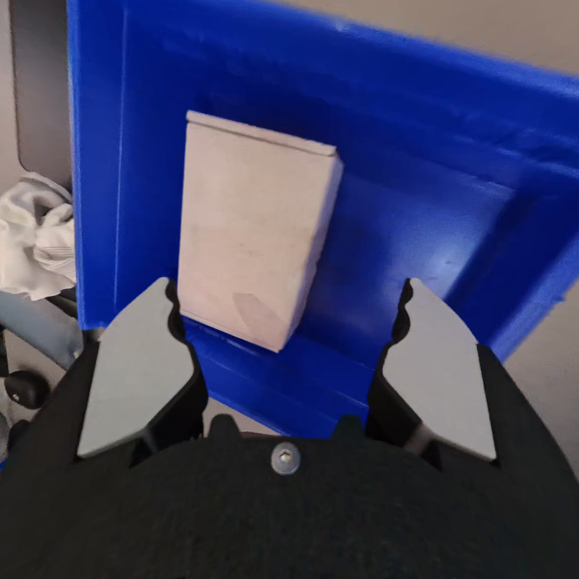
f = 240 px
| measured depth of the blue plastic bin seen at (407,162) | 18.3 centimetres |
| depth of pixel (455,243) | 19.2 centimetres |
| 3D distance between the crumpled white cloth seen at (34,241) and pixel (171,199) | 16.2 centimetres |
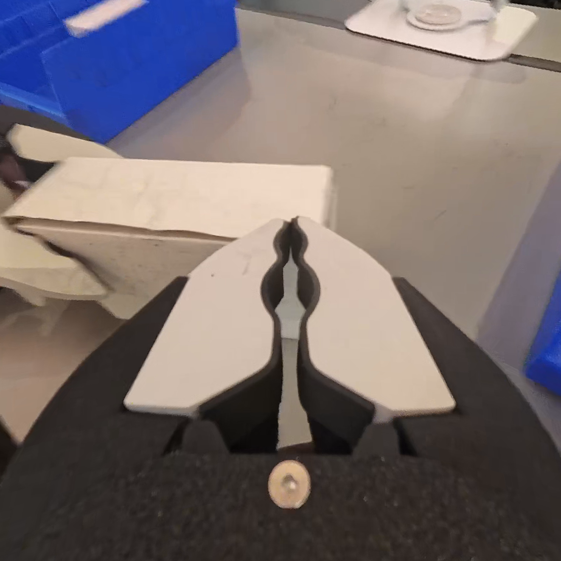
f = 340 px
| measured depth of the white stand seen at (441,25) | 42.8 centimetres |
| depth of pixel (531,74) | 36.3 centimetres |
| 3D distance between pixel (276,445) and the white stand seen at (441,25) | 54.6 centimetres |
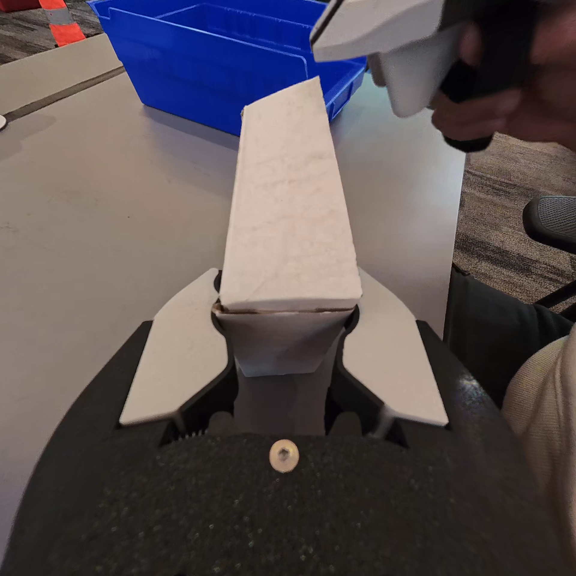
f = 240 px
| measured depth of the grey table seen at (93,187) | 26.8 centimetres |
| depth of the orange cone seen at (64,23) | 123.2 centimetres |
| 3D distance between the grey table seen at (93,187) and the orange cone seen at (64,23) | 182.0 centimetres |
